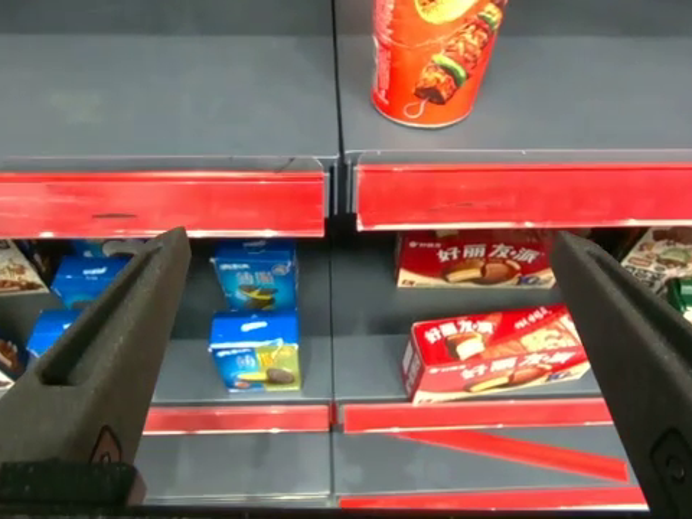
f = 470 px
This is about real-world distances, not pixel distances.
Euclidean distance the spot at pixel (92, 49) to the spot at pixel (42, 111) = 7.9 cm
the spot at pixel (232, 348) observed depth = 51.0 cm
camera distance the spot at pixel (92, 49) minus the spot at pixel (126, 444) = 27.1 cm
lens-to-spot at pixel (276, 178) distance = 28.2 cm
camera depth of the spot at pixel (352, 467) = 86.4 cm
